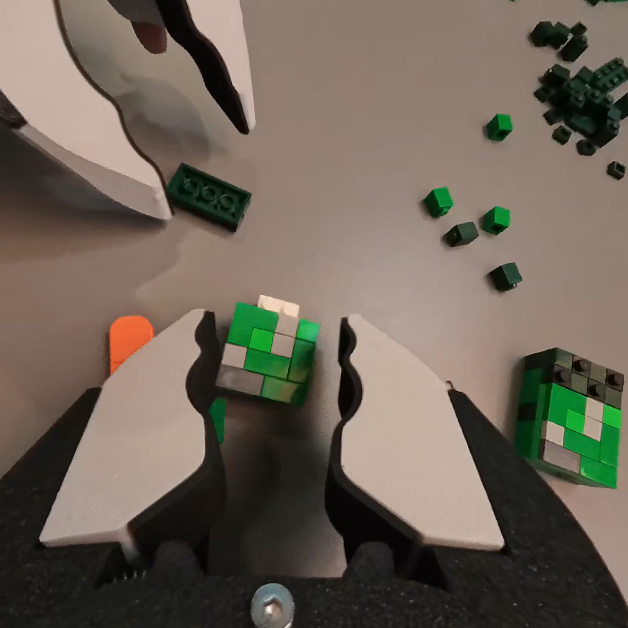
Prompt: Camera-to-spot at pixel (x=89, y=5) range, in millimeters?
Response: Around 182 millimetres.

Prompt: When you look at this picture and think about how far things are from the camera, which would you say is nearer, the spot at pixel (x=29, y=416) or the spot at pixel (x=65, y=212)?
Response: The spot at pixel (x=29, y=416).

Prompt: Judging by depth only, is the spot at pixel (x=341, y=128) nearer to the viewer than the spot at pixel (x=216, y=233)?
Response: No.

